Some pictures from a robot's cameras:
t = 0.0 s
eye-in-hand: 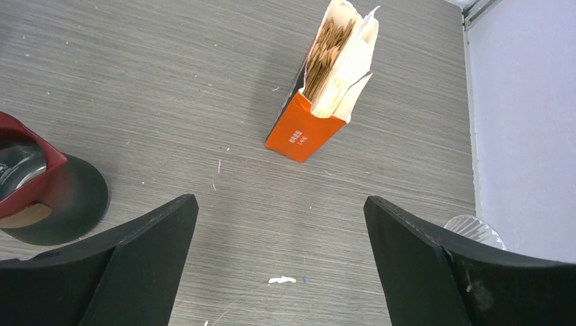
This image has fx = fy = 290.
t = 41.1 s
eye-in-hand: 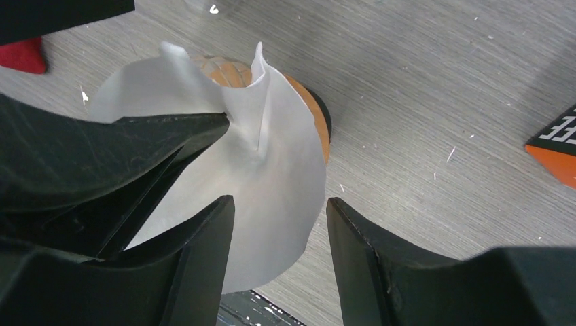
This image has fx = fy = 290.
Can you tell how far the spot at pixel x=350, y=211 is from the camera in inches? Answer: 4.6
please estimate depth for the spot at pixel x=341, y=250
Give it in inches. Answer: 4.4
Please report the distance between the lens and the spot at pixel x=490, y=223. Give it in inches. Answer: 11.8
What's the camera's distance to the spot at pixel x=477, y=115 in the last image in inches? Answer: 11.1
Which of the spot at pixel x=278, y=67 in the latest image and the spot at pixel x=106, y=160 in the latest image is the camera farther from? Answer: spot at pixel x=278, y=67 in the latest image
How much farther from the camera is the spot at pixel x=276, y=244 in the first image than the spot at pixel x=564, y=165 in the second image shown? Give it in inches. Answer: 4.1
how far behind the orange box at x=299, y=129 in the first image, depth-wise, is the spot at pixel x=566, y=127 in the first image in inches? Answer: 3.9
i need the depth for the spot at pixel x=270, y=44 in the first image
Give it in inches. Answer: 16.8
